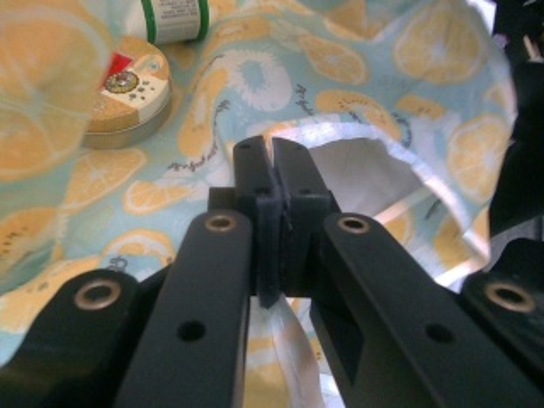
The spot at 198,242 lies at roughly 7 cm from the camera.
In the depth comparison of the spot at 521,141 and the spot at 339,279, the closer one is the spot at 339,279.
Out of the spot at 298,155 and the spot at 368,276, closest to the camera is the spot at 368,276.
